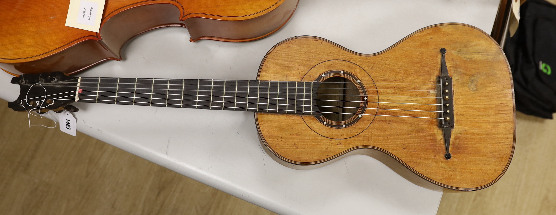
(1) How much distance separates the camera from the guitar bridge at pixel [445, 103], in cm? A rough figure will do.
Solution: 58 centimeters
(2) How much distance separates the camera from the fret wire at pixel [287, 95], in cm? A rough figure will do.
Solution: 60 centimeters
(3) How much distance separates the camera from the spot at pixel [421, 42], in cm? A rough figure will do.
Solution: 61 centimeters
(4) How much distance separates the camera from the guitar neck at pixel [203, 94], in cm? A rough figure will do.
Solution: 62 centimeters
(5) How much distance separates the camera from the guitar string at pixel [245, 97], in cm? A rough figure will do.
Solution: 61 centimeters
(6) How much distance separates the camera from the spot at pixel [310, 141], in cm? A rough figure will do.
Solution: 59 centimeters
